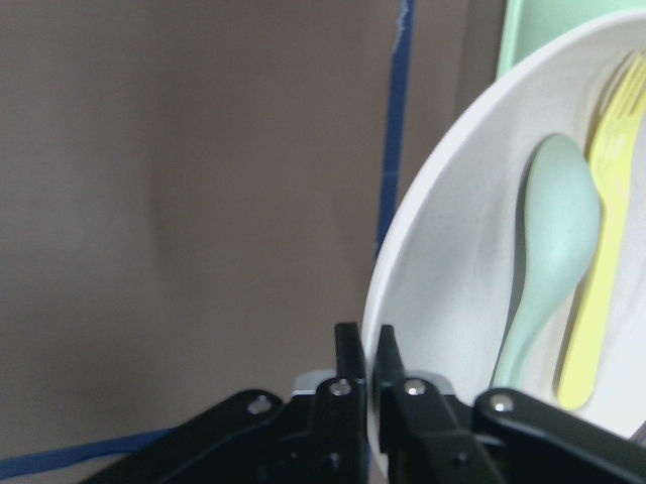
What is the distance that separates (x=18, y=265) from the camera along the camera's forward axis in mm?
184

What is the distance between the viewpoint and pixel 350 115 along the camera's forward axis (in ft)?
0.732

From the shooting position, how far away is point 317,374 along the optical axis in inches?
5.03

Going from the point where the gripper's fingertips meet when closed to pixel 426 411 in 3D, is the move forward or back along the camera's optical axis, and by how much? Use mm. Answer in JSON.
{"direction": "back", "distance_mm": 57}

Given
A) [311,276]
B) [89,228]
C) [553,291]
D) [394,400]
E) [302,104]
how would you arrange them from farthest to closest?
[311,276]
[302,104]
[89,228]
[553,291]
[394,400]

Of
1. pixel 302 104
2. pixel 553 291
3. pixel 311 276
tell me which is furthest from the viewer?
pixel 311 276

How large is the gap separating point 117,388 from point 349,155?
15.0 cm

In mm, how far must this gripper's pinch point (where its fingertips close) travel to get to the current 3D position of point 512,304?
63

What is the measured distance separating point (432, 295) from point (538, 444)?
2.79 inches

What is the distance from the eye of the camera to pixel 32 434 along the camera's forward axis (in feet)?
0.654

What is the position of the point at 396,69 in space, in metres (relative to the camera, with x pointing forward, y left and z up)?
(0.226, -0.031, 0.082)

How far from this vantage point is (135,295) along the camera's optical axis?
8.01 inches

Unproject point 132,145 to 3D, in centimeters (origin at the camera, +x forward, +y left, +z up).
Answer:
(19.0, 8.0, 3.8)

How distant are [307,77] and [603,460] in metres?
0.179

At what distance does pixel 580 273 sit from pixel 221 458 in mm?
137

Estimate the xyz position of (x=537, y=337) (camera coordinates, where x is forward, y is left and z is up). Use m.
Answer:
(0.182, -0.080, -0.037)

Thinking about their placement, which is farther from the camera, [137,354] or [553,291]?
[137,354]

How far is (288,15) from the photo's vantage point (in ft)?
0.663

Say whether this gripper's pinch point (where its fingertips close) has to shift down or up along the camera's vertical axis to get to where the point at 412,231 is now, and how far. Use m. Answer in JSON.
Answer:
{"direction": "up", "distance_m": 0.041}

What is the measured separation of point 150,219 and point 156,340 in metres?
0.055

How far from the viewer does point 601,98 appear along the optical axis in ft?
0.528

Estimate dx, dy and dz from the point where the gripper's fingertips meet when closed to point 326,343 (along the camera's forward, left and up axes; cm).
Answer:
(8.7, 1.4, -1.5)

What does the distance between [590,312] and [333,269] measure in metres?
0.116

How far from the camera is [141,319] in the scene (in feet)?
0.678

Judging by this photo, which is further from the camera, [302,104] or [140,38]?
[302,104]

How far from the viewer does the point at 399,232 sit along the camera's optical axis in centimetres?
13.4
